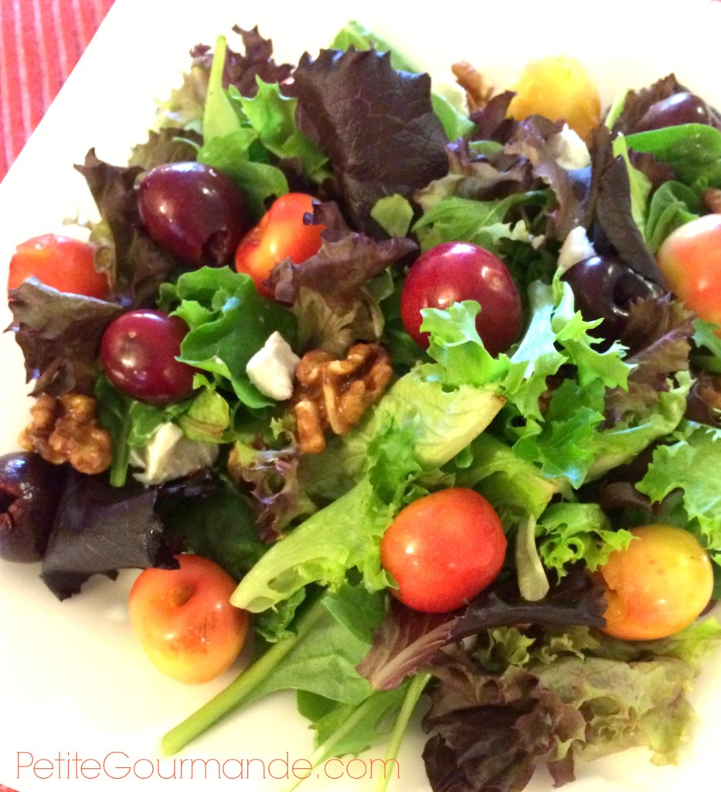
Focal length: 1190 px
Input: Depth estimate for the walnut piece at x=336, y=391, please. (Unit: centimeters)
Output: 23.7 centimeters
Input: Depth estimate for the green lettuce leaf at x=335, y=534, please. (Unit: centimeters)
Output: 23.0 centimeters
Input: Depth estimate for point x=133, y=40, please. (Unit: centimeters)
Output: 31.3 centimeters
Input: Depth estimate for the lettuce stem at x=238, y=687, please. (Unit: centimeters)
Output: 24.0 centimeters
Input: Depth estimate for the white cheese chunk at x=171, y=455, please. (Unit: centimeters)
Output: 24.8 centimeters
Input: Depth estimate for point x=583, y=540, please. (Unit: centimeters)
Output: 22.9 centimeters
